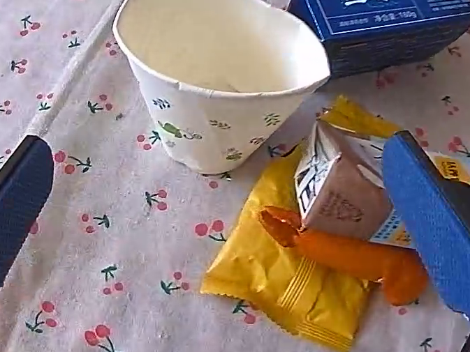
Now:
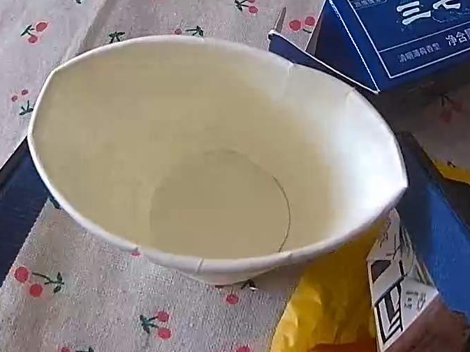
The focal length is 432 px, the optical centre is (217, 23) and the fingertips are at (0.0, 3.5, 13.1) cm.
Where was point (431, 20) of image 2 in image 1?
[365, 5]
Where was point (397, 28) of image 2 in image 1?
[341, 6]
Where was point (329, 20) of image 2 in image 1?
out of view
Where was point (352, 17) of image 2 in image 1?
out of view
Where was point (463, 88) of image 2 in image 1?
[395, 67]
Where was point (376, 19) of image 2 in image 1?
out of view
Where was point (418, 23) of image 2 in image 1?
[356, 5]
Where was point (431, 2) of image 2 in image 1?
out of view
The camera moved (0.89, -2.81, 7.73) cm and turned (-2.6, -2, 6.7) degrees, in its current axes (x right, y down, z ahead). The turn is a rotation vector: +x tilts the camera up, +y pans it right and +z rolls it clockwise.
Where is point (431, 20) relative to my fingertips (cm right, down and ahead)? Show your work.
Match in image 1: (365, 5)
Lens distortion: too large to triangulate
Depth by eye ≈ 13.7 cm
Right of the camera ≈ 7.4 cm
Down from the camera ≈ -0.1 cm
From the fingertips = (right, down, depth) - fingertips = (7.4, -0.1, 13.7) - (0.0, 3.5, 13.1) = (7.4, -3.6, 0.6) cm
Between the fingers? no
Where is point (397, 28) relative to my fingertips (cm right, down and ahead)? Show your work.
Match in image 1: (341, 6)
Lens distortion: large, but it mostly cancels out here
With the camera's turn undone = (341, 6) rotated by (2.6, 2, -6.7) degrees = (354, -29)
Shift in y = -29 - 28 = -57 px
Pixels from centre = -29 - 23 = -52 px
Depth = (focal length * move down - pixels from centre * move ahead) / shift = (432 * (-2.81) - (-52) * 7.73) / (-57) = (-1213.92 - (-401.96)) / (-57) = -811.96 / (-57) = 14.2 cm
Right of the camera ≈ 6.3 cm
Down from the camera ≈ 0.2 cm
From the fingertips = (right, down, depth) - fingertips = (6.3, 0.2, 14.2) - (0.0, 3.5, 13.1) = (6.3, -3.3, 1.1) cm
Between the fingers? no
